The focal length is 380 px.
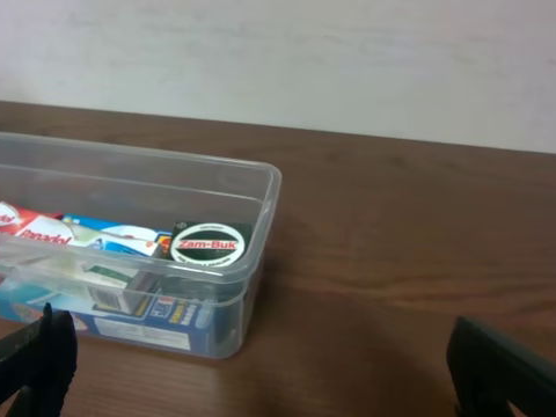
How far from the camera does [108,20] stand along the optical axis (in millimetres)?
551

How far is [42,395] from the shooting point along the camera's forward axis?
0.265 ft

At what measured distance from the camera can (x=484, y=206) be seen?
1.484 ft

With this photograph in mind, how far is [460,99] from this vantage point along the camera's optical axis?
0.55 m

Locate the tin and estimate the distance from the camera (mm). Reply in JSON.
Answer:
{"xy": [207, 246], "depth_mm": 286}

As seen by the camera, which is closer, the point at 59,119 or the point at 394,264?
the point at 394,264

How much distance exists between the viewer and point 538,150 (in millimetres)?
579

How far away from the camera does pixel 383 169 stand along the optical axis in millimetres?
513

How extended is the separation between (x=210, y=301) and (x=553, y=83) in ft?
1.83

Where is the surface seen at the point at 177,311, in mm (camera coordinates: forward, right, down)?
(243, -65, 67)

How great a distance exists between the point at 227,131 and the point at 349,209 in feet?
0.84

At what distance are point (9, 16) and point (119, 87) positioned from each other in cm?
19.5

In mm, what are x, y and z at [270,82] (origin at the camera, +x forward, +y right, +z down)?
(573, -12, -192)

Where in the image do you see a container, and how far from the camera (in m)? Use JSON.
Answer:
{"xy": [207, 313], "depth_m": 0.240}

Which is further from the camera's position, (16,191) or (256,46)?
(256,46)

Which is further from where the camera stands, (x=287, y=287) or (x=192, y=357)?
(x=287, y=287)

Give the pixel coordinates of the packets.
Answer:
(33, 232)

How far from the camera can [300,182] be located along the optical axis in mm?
478

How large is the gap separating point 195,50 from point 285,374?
48.0 centimetres

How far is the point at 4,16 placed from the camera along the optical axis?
1.871 ft
